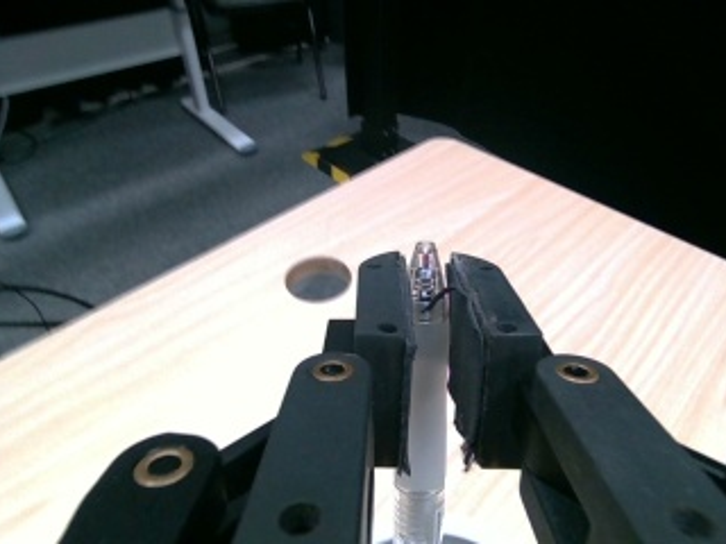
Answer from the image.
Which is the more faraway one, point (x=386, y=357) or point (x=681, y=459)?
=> Point (x=386, y=357).
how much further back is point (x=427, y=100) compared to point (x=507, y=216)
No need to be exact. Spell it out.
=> Ninety-one centimetres.
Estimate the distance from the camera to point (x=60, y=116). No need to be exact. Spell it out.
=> Two hundred centimetres.
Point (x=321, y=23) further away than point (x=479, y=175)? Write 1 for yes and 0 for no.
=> 1
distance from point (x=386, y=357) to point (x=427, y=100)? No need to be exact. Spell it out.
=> One hundred thirty-eight centimetres.
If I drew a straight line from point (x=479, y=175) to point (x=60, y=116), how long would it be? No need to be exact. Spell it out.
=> Two hundred seven centimetres.
